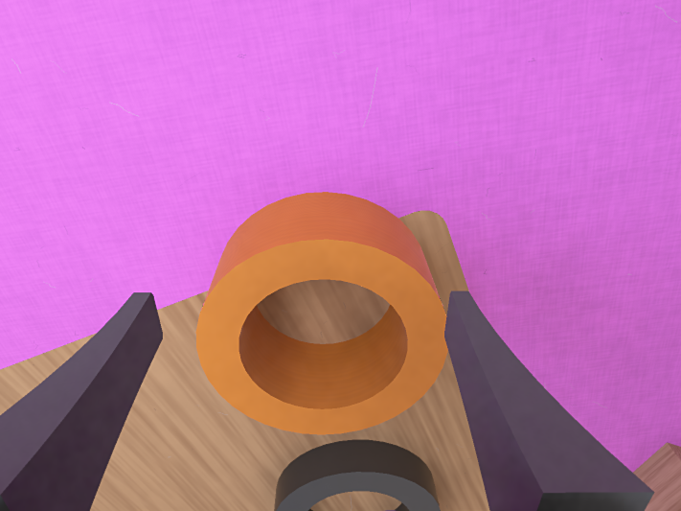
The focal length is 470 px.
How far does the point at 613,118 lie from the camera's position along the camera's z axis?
0.21 m

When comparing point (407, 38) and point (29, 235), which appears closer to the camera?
point (407, 38)

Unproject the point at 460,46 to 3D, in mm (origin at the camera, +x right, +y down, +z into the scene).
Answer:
(50, -86, 195)

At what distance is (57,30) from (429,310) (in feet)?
0.62

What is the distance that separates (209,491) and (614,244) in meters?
0.31

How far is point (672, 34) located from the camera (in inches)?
7.70

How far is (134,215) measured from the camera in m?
0.23

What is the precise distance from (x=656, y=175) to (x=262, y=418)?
0.23 meters

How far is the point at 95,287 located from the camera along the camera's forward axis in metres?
0.25

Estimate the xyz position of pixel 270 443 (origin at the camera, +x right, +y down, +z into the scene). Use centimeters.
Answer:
(-4.7, 12.5, 31.5)

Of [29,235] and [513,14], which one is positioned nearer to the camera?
[513,14]

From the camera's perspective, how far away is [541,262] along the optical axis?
0.25m

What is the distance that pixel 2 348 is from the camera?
267mm

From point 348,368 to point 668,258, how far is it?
180 mm

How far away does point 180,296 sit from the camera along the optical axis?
253 millimetres

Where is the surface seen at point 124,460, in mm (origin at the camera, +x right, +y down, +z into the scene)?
(-147, 139, 319)

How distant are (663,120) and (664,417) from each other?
8.22 inches

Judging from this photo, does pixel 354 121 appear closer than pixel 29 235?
Yes

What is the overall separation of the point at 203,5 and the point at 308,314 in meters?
0.16

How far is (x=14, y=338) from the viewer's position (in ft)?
0.87

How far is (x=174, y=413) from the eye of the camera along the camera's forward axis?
29.8 cm
